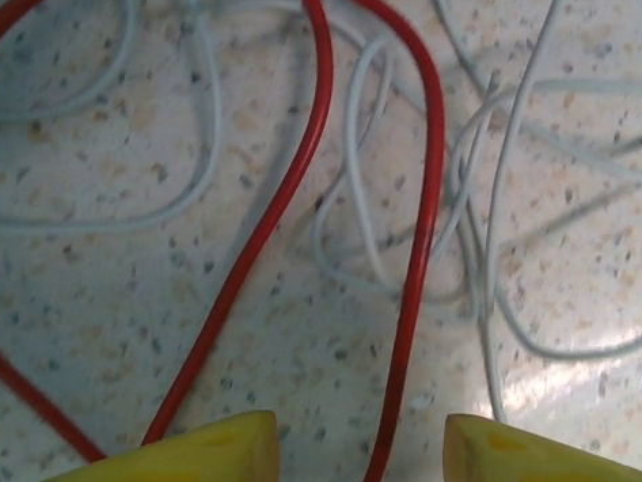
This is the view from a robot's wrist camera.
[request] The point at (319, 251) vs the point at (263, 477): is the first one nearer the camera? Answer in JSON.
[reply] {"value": false}
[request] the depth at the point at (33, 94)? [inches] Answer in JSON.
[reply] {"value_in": 4}
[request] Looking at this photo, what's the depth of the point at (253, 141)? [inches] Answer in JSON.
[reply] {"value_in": 4}
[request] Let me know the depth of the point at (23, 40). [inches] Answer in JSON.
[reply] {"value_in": 4}
